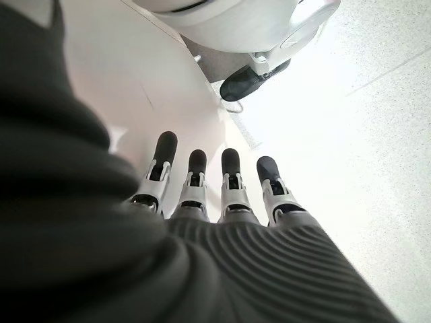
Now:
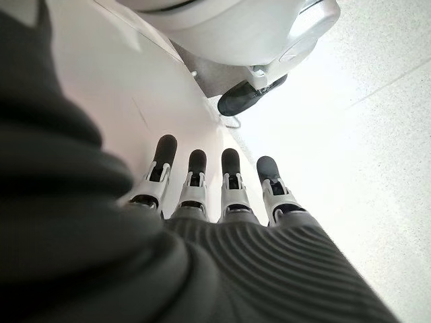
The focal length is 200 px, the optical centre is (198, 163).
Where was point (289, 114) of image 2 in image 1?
[290, 100]
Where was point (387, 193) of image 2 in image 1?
[383, 179]
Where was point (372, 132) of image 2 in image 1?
[371, 118]
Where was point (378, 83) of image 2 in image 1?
[380, 69]
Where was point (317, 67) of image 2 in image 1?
[321, 52]
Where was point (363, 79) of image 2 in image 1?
[366, 65]
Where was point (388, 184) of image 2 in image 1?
[384, 170]
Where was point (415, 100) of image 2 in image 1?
[417, 87]
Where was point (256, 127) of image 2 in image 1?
[257, 113]
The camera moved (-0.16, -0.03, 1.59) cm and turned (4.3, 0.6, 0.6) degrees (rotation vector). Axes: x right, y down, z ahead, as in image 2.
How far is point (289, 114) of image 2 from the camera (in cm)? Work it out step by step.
Same point in image 1: (290, 100)
Lens distortion: small
With the camera's turn undone = (290, 100) rotated by (-4.3, -0.6, -0.6) degrees = (285, 115)
Parallax in x = 285 - 289 = -4 px, too small to triangulate
Depth by eye ≈ 48.6 cm
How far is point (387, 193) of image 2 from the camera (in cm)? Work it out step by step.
Same point in image 1: (383, 179)
Lens distortion: small
With the camera's turn undone = (383, 179) rotated by (-4.3, -0.6, -0.6) degrees = (381, 192)
Parallax in x = 381 - 387 = -6 px, too small to triangulate
Depth by eye ≈ 46.5 cm
